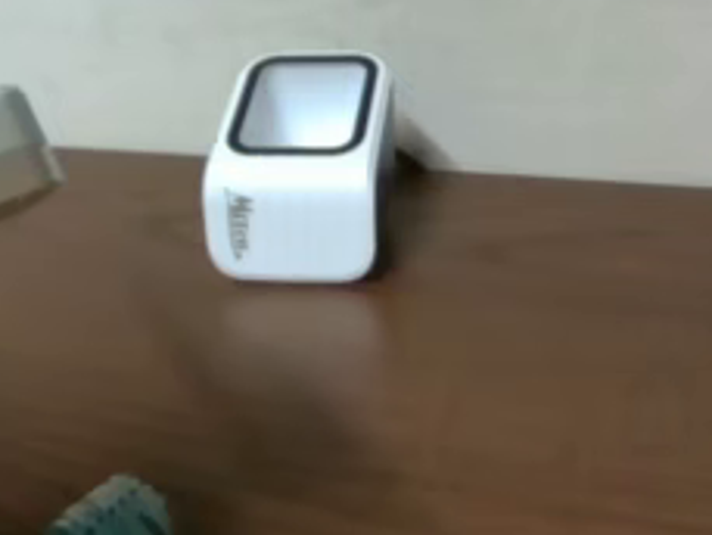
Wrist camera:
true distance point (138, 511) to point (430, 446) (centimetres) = 11.7
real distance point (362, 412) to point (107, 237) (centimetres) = 23.4
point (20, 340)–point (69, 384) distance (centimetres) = 5.3
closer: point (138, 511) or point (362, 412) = point (138, 511)
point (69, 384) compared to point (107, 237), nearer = point (69, 384)
